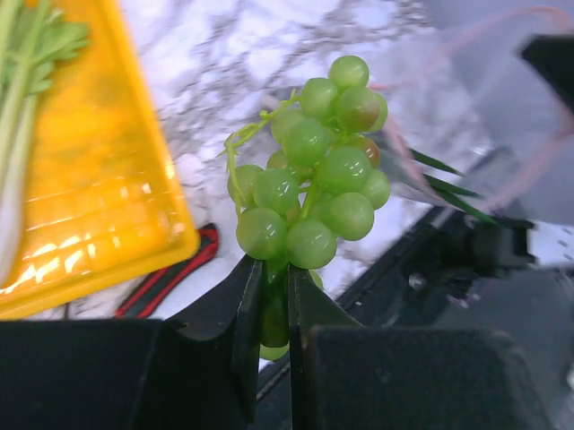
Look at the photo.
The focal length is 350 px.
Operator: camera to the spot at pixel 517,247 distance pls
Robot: ~471 millimeters
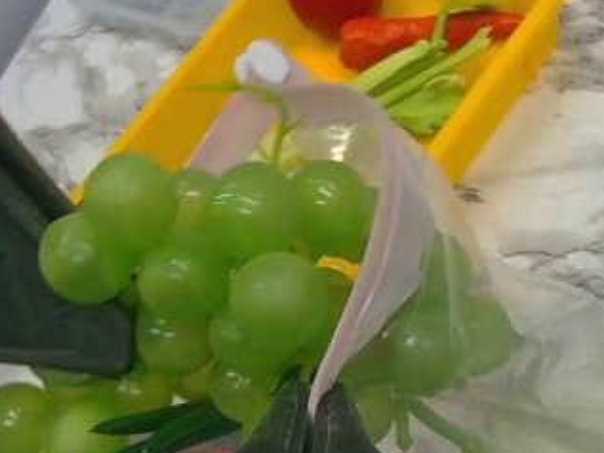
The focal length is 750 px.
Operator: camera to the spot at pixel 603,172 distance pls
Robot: ~485 millimeters
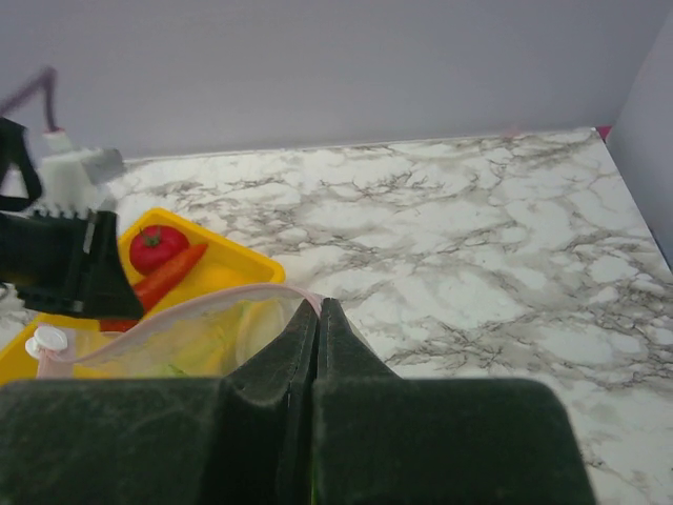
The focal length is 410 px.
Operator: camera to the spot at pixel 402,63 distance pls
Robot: ~615 millimeters
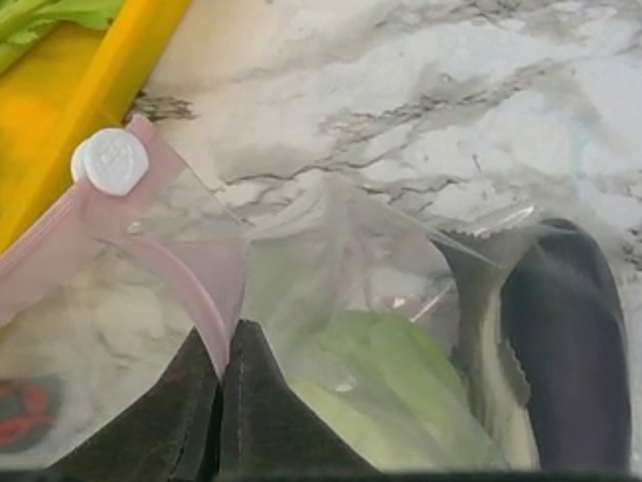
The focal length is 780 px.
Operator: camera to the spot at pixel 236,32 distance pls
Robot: ~453 millimeters
